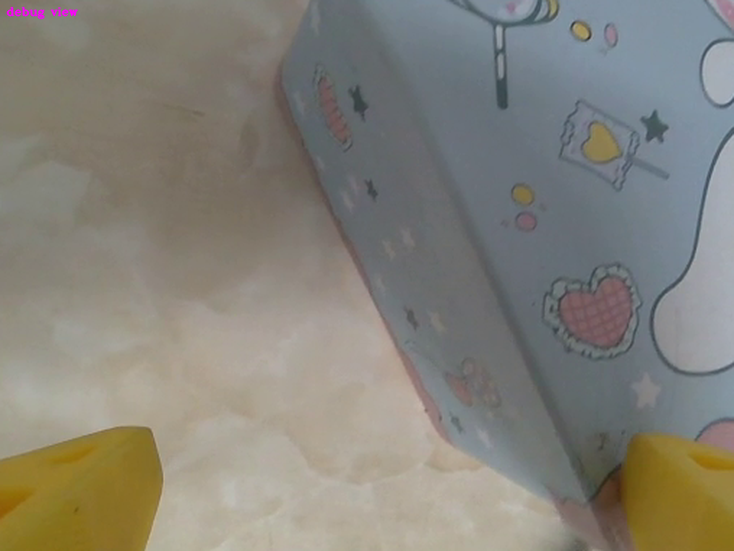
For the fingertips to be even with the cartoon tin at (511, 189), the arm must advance 1.8 centimetres.
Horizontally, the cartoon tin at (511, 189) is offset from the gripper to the right.
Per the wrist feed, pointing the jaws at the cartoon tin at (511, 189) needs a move up.
